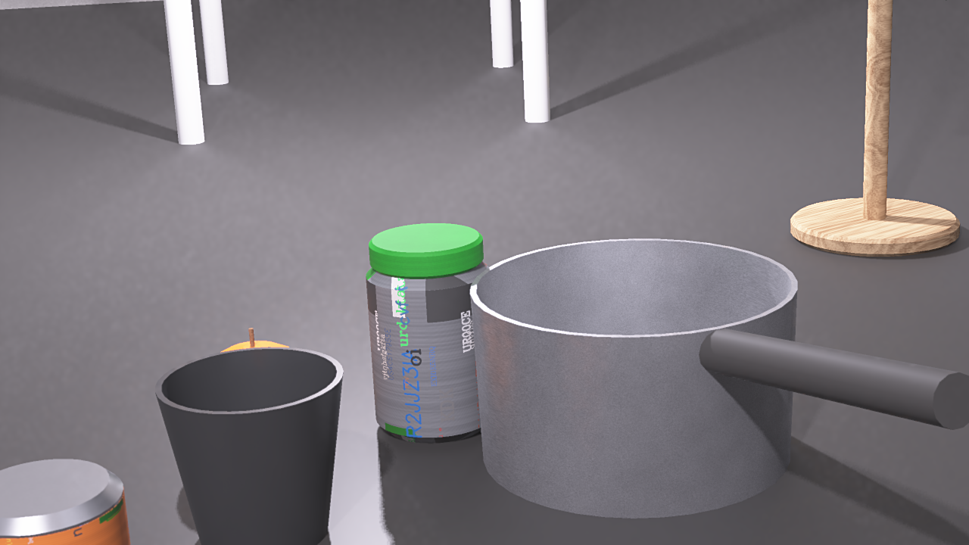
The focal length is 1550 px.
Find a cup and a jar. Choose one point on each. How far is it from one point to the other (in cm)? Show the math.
Cup: at (255, 451), depth: about 70.4 cm
Jar: at (425, 331), depth: about 83.3 cm
Offset in the image plane: about 8.8 cm
Depth offset = 83.3 - 70.4 = 12.9 cm
Distance = sqrt(offset in the image plane^2 + depth offset^2) = sqrt(8.8^2 + 12.9^2) = 15.6 cm
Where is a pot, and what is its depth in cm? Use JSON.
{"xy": [662, 389], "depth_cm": 73.6}
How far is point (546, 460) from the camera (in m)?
0.766
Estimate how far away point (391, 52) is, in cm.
223.1
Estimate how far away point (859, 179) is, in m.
1.387
